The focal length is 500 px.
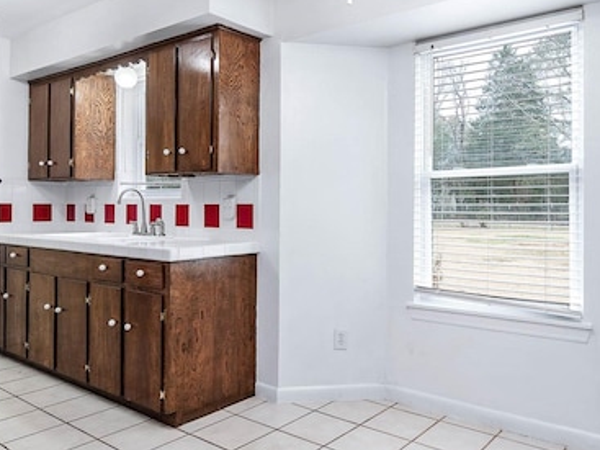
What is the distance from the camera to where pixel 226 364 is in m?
2.97

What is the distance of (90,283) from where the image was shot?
313 cm

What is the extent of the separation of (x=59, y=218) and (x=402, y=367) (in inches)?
130

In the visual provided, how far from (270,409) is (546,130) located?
7.05 feet

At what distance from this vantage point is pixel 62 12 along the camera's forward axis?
3.72 metres

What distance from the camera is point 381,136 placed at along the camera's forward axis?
297 cm

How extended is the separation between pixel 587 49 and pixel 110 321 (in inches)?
115

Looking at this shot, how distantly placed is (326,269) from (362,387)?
75cm

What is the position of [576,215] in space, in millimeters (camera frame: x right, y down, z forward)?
(1362, -48, 2296)

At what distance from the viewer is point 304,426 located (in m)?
2.66

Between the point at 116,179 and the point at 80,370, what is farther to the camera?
the point at 116,179

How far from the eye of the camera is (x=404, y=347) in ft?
9.52

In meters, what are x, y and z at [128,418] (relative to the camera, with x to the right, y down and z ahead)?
(-0.92, 1.06, 2.87)

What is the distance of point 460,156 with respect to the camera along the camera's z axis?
2.69 metres

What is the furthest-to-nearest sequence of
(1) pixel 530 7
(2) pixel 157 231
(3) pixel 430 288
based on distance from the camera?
(2) pixel 157 231
(3) pixel 430 288
(1) pixel 530 7

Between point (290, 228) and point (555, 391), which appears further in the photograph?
point (290, 228)

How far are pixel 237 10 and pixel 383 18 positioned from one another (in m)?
0.86

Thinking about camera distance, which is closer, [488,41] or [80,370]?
[488,41]

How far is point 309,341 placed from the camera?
3.00 m

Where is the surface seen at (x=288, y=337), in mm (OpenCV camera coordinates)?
(-52, 671, 2991)

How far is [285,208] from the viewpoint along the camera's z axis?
9.71ft

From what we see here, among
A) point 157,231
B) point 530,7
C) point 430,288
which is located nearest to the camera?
point 530,7

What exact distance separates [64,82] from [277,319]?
2600 mm
